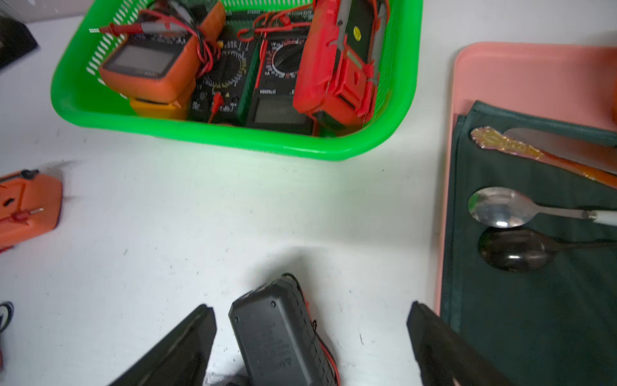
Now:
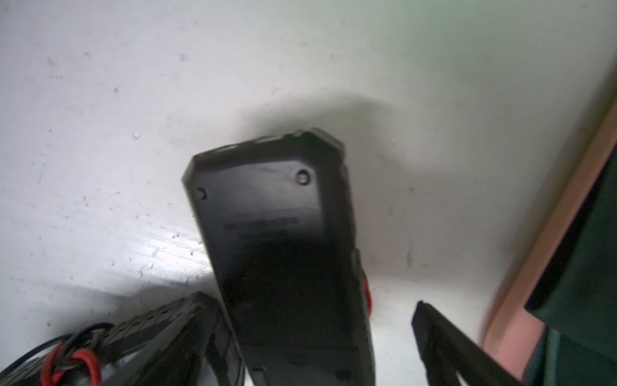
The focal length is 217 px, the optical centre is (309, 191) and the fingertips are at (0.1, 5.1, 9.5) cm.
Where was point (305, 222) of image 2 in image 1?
[278, 325]
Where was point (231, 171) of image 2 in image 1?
[246, 306]
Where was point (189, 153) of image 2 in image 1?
[230, 297]
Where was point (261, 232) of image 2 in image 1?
[262, 333]
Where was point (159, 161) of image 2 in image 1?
[217, 304]
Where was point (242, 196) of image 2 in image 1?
[252, 317]
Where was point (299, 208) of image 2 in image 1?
[275, 318]
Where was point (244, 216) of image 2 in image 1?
[254, 326]
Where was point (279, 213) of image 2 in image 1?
[267, 322]
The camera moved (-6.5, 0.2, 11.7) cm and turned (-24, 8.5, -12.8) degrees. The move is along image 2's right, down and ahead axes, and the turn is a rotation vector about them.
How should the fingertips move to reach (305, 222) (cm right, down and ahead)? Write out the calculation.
In image 1: (278, 325)
Lens distortion: small
With the camera's turn undone = (278, 325) rotated by (24, -8.5, 12.8) degrees = (234, 211)
Parallax in x = 234 - 305 = -71 px
Pixels from centre = 234 - 309 = -75 px
Depth = (focal length * move right - pixels from centre * move ahead) / parallax = (217 * (-6.5) - (-75) * 11.7) / (-71) = (-1410.5 - (-877.5)) / (-71) = -533 / (-71) = 7.5 cm
Right of the camera = (x - centre x) * depth / focal length = (305 - 309) * 7.5 / 217 = -0.1 cm
Down from the camera = (y - centre y) * depth / focal length = (222 - 191) * 7.5 / 217 = 1.1 cm
Offset = (right, down, depth) - fingertips = (-0.1, 1.1, 7.5) - (0.1, 5.1, 9.5) = (-0.2, -4.0, -2.0) cm
Is that point where the fingertips would close? no
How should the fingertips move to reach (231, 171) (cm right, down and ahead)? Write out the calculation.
In image 1: (246, 306)
Lens distortion: small
With the camera's turn undone = (246, 306) rotated by (24, -8.5, 12.8) degrees = (205, 191)
Parallax in x = 205 - 231 = -26 px
Pixels from centre = 205 - 309 = -104 px
Depth = (focal length * move right - pixels from centre * move ahead) / parallax = (217 * (-6.5) - (-104) * 11.7) / (-26) = (-1410.5 - (-1216.8)) / (-26) = -193.7 / (-26) = 7.4 cm
Right of the camera = (x - centre x) * depth / focal length = (231 - 309) * 7.4 / 217 = -2.7 cm
Down from the camera = (y - centre y) * depth / focal length = (171 - 191) * 7.4 / 217 = -0.7 cm
Offset = (right, down, depth) - fingertips = (-2.7, -0.7, 7.4) - (0.1, 5.1, 9.5) = (-2.8, -5.8, -2.1) cm
Is that point where the fingertips would close? no
